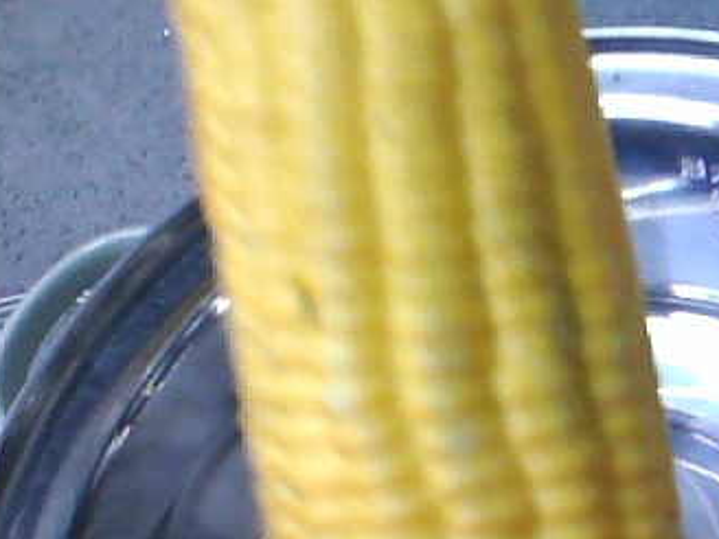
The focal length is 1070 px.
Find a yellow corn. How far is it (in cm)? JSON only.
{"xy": [411, 185], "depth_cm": 9.4}
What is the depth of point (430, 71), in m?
0.092
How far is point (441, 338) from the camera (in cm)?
9.5
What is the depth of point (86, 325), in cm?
26.4
